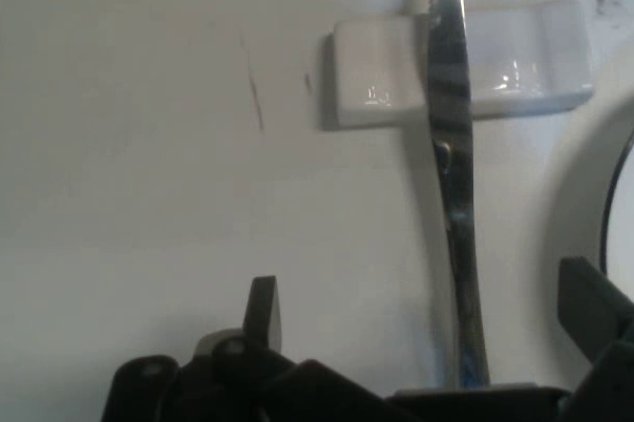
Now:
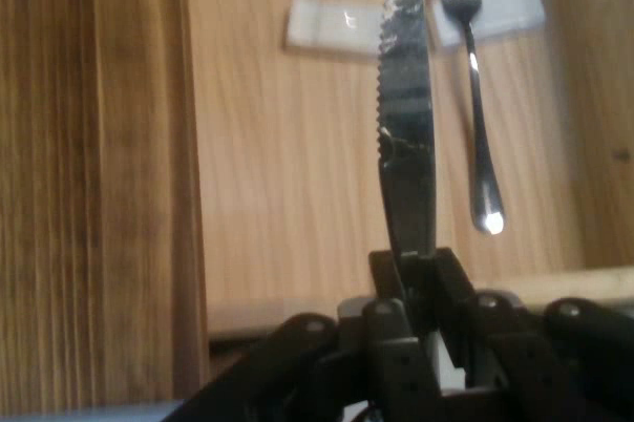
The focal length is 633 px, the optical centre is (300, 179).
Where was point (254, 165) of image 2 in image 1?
out of view
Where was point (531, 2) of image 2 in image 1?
out of view
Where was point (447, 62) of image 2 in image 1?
out of view
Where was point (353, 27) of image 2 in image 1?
out of view
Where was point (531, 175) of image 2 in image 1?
out of view
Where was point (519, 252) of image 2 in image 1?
out of view
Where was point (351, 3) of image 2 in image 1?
out of view
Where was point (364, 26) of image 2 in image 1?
out of view
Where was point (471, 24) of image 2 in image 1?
out of view
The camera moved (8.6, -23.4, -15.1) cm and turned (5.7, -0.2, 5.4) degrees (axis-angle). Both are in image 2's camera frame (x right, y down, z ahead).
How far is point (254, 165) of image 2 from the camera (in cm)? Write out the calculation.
Match in image 1: out of view, so can't triangulate
Depth ~ 46.6 cm
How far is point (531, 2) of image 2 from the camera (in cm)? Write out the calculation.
Match in image 1: out of view, so can't triangulate
Depth ~ 47.0 cm
